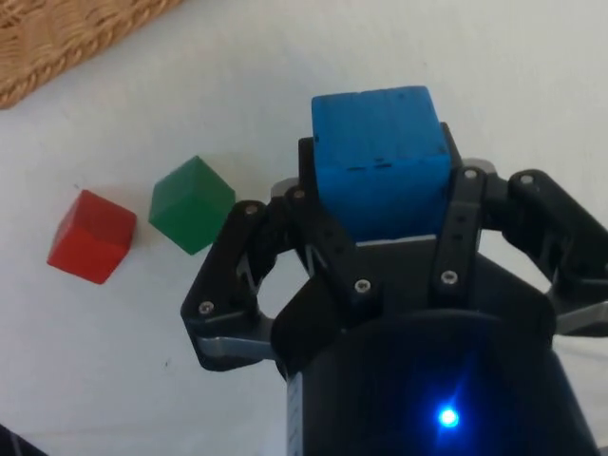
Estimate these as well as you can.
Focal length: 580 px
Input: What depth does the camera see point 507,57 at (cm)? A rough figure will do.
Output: Point 507,57 sits about 45 centimetres away.
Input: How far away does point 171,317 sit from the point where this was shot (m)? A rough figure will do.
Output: Maybe 0.60 metres.
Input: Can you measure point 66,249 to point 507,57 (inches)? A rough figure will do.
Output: Around 15 inches, point to point.
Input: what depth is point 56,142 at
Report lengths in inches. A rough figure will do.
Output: 18 inches from the camera.
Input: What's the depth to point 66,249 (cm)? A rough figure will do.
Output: Roughly 46 centimetres from the viewpoint.
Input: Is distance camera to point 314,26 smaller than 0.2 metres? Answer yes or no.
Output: no
